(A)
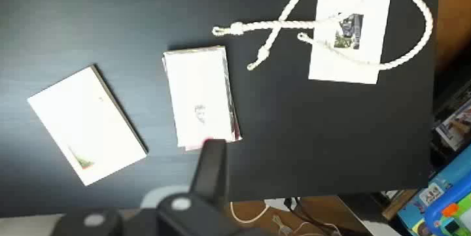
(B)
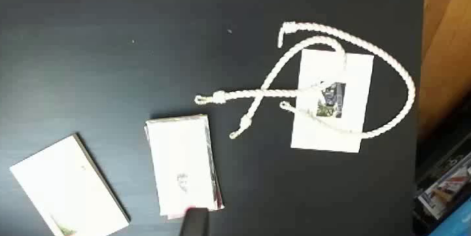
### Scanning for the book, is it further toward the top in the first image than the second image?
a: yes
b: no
a

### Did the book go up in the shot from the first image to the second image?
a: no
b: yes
a

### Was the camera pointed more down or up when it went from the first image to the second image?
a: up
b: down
a

